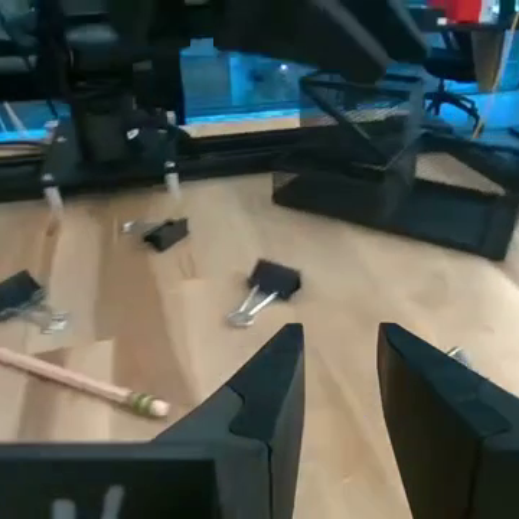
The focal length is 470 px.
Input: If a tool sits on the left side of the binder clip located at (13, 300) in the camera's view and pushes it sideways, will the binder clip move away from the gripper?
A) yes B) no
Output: B
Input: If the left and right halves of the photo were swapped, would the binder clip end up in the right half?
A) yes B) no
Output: A
